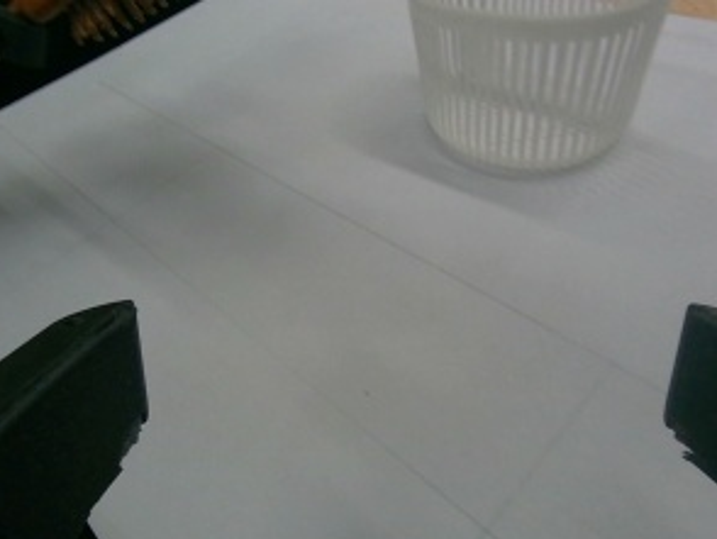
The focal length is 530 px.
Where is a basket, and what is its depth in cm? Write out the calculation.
Location: (532, 79)
Opposite edges: (423, 87), (640, 87)
Apparent size = 640 − 423 = 217 px
Actual size ≈ 11.8 cm
Distance from the camera = focal length × actual size / apparent size = 530 × 11.8 / 217 = 28.8 cm
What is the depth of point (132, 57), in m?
0.521
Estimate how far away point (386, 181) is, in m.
0.337
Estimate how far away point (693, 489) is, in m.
0.196
